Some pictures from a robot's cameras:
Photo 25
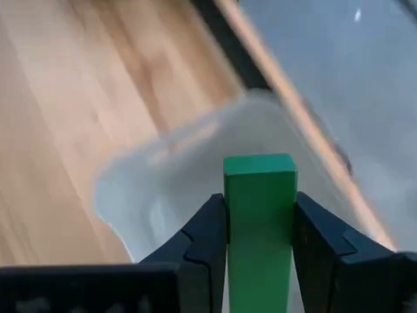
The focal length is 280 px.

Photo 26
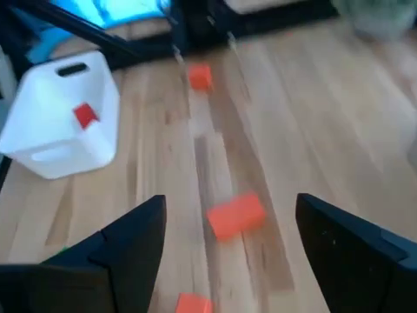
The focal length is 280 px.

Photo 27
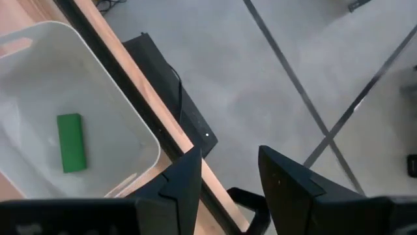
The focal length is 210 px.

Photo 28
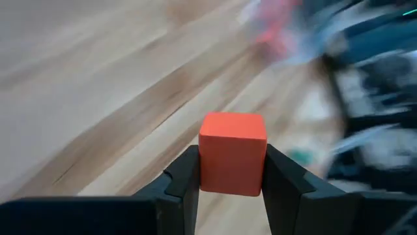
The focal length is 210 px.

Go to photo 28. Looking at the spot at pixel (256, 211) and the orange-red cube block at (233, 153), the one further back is the spot at pixel (256, 211).
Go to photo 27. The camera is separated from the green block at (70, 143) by 0.273 m.
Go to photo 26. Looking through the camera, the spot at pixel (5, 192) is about 0.435 m away.
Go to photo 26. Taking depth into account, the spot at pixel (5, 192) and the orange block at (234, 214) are 0.366 m apart.
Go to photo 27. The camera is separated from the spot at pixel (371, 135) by 2.033 m.
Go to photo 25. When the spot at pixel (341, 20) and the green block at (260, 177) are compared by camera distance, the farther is the spot at pixel (341, 20).
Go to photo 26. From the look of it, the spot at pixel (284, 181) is 0.360 m from the camera.
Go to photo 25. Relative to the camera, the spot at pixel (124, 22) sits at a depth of 0.291 m.
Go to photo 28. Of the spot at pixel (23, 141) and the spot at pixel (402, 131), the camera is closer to the spot at pixel (23, 141).
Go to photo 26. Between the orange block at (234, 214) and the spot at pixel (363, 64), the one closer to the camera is the orange block at (234, 214).
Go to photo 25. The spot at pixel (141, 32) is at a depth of 0.288 m.
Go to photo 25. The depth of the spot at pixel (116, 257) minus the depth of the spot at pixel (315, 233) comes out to 0.163 m.
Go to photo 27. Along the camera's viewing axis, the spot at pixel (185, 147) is 0.342 m out.
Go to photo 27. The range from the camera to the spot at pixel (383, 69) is 2.295 m.
